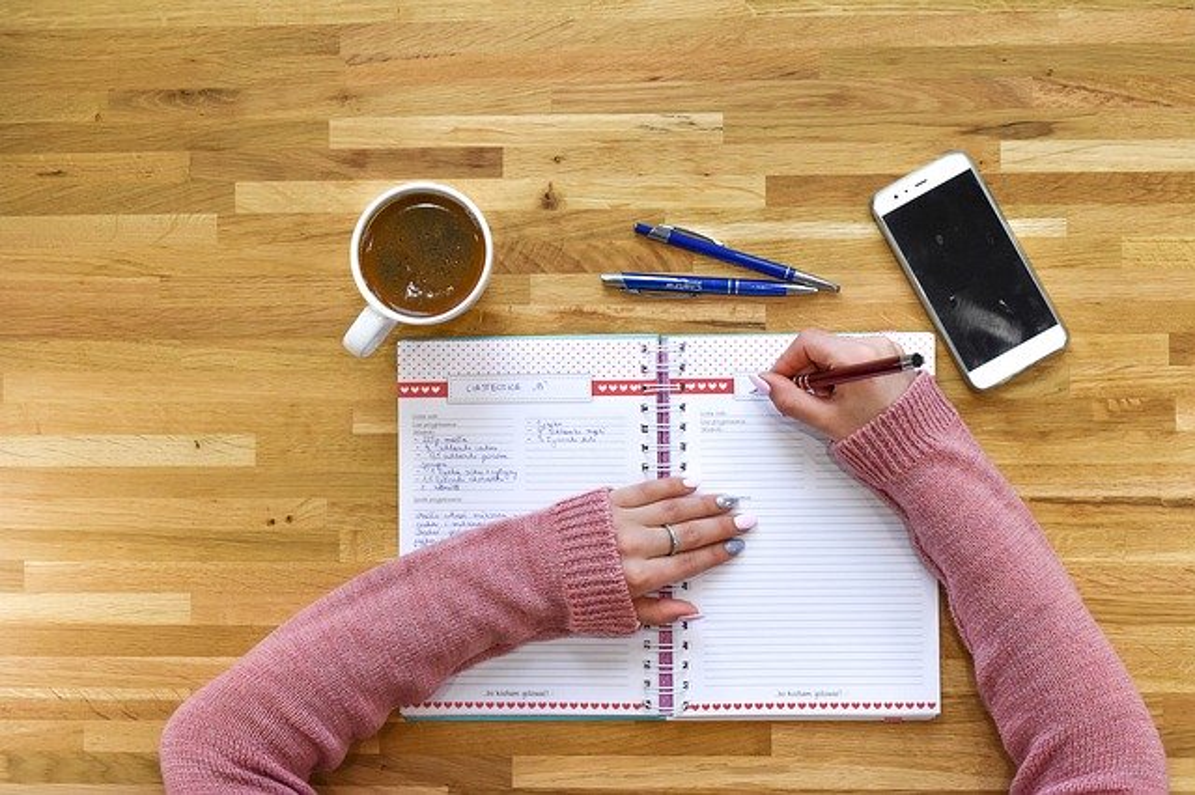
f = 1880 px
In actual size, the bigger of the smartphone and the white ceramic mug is the smartphone.
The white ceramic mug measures 8.0 cm across.
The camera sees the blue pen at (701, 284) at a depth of 117.7 cm.
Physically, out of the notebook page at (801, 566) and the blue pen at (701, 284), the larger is the notebook page.
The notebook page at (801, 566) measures 13.8 cm across.
